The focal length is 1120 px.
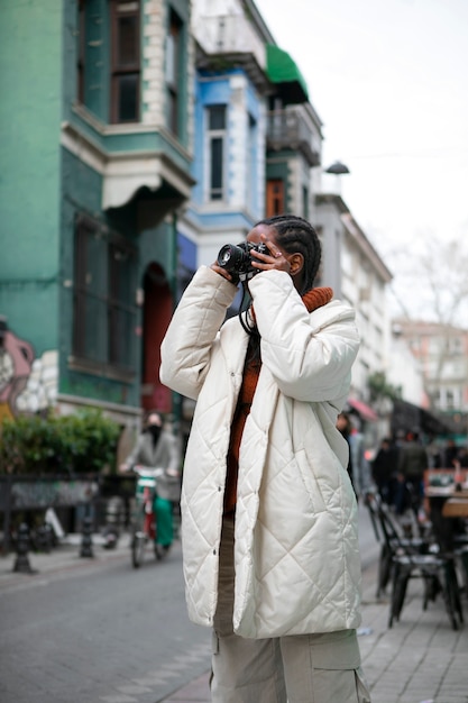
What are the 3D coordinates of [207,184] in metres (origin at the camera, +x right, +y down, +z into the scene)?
(-0.69, -4.25, 28.62)

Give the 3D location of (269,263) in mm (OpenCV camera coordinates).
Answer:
(107, -262, 3342)

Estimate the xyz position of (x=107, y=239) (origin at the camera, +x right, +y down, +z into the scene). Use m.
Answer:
(-2.43, -2.14, 21.50)

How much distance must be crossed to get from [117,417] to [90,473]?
5.77m

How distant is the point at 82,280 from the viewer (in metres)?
20.3

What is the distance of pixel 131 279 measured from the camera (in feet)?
75.2

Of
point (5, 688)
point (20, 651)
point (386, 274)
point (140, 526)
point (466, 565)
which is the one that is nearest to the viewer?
point (5, 688)

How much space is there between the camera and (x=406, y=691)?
18.9 ft

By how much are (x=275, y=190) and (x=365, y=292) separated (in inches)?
958

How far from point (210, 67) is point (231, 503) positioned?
2649 cm

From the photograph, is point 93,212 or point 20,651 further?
point 93,212

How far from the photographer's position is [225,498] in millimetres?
3309

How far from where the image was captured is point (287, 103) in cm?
3359

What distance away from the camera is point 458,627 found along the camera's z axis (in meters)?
8.09

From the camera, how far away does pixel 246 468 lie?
315 centimetres

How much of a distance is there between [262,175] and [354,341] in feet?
90.4

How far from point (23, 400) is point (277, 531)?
52.8 ft

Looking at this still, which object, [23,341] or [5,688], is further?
[23,341]

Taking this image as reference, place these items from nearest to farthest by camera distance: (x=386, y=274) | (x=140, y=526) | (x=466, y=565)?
(x=466, y=565)
(x=140, y=526)
(x=386, y=274)

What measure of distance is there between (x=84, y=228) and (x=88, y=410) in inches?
157

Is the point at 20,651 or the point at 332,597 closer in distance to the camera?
the point at 332,597

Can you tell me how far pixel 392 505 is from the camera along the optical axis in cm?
2673

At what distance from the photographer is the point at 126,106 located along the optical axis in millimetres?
21953
